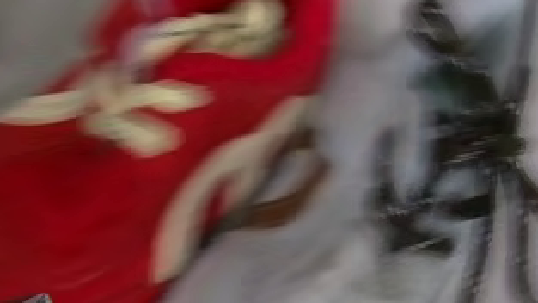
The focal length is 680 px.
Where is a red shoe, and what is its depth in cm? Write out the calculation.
Position in the image: (81, 198)
Endpoints: (41, 97), (179, 270)
Size in pixels = sqrt((179 - 41)^2 + (270 - 97)^2) = 221 px
Real size ≈ 5.2 cm
Distance from the camera = focal length * real size / size in pixels = 680 * 5.2 / 221 = 16.0 cm
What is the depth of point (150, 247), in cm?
16.3
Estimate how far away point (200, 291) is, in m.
0.16
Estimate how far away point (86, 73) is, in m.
0.16
